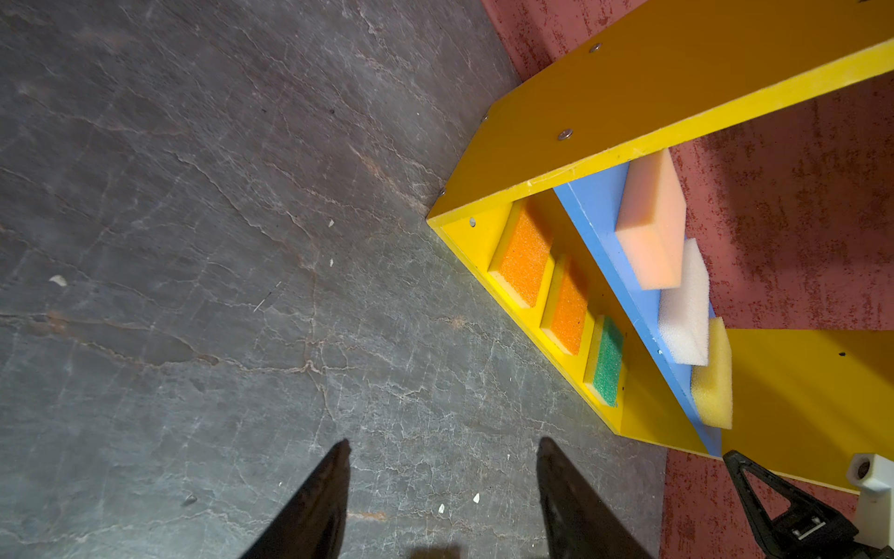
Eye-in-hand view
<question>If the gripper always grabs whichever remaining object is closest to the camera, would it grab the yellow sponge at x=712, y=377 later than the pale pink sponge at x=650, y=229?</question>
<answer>yes</answer>
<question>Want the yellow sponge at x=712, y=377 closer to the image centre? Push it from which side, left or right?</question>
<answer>right</answer>
